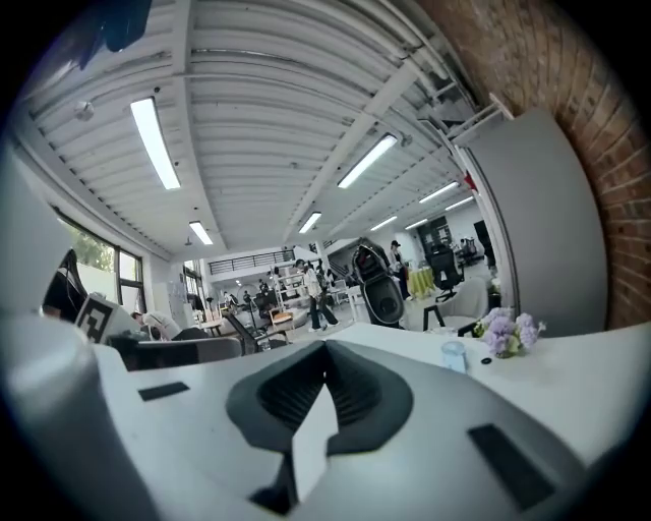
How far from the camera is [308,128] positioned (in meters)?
1.606

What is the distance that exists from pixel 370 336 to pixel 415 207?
5.014m

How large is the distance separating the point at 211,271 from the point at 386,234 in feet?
18.440

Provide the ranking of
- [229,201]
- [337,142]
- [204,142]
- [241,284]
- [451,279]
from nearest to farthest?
[204,142] < [337,142] < [451,279] < [229,201] < [241,284]

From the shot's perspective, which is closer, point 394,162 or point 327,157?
point 327,157

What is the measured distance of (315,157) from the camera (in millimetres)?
2159

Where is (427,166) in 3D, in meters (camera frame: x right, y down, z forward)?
(2.156, -2.093, 2.630)

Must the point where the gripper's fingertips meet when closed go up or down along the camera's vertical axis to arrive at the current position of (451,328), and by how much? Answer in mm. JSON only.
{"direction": "down", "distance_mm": 410}

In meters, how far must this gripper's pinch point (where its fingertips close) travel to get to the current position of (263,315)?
4.488

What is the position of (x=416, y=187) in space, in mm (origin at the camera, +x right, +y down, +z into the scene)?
(2485, -2120, 3672)

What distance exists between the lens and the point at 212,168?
1.700 metres

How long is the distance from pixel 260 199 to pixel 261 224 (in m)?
1.092

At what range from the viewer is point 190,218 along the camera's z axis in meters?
2.457

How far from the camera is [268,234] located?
4.562m

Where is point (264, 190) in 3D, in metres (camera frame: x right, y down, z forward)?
(-1.158, -1.376, 2.620)

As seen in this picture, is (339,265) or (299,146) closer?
(299,146)

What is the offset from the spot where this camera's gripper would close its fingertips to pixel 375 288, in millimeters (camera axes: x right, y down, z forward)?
(479, 181, 1331)

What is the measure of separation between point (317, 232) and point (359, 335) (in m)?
4.170

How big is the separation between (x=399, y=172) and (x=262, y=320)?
5.070 meters

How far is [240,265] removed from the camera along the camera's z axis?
420.0cm

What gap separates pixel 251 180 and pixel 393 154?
2.567 m

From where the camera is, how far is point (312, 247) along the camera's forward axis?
464.0 cm

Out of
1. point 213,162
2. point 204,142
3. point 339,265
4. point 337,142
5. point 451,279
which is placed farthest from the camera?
point 339,265

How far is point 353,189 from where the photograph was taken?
3.386 meters

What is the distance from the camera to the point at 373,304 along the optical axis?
138.3cm

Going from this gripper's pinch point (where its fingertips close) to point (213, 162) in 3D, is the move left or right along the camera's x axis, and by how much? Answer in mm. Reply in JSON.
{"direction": "left", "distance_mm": 1560}

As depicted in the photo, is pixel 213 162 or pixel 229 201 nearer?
pixel 213 162
